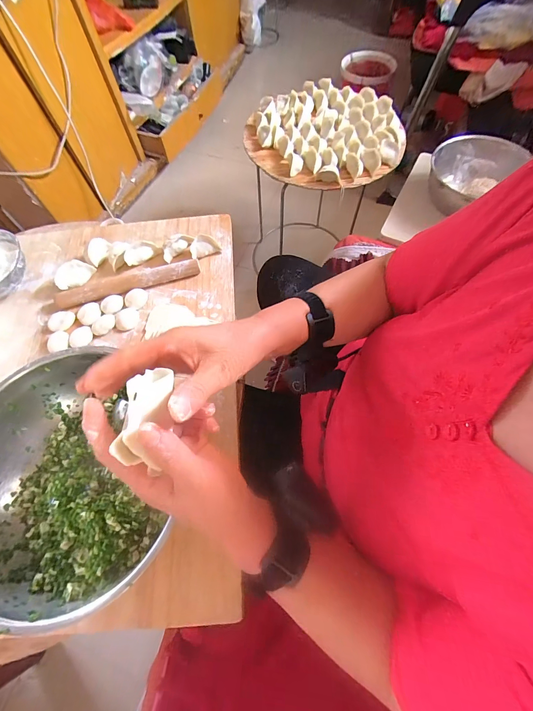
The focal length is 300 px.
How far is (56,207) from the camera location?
104.4 centimetres

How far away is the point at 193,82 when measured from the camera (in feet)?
4.718

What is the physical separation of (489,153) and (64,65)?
4.152 ft

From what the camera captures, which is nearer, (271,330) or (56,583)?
(271,330)

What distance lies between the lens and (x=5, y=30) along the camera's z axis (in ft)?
2.481

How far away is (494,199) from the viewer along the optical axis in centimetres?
22.6

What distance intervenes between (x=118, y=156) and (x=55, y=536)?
145.6cm

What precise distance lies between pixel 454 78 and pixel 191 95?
1.169 m

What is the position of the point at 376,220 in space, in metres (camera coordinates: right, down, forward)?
(0.501, -0.618, 1.368)

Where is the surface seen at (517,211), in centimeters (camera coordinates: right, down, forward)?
(17.0, -9.8, 20.3)

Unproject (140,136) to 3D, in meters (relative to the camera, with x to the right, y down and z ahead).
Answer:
(-0.546, -0.949, 1.302)

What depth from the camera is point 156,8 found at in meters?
1.174

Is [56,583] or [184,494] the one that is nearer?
[184,494]

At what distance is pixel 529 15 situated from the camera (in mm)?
905

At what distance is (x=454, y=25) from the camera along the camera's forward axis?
0.871 metres

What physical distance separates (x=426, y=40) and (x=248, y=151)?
2.580 ft

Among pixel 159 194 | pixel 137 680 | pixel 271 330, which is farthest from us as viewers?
pixel 159 194

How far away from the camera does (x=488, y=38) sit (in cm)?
92.2

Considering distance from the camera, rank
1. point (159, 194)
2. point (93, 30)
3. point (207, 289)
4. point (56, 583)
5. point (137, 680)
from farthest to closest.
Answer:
point (159, 194) > point (93, 30) > point (137, 680) > point (207, 289) > point (56, 583)

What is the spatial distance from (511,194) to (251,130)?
817 millimetres

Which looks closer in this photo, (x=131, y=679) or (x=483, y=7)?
(x=131, y=679)

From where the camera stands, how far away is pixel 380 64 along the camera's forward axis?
54.30 inches

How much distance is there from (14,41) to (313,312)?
45.11 inches
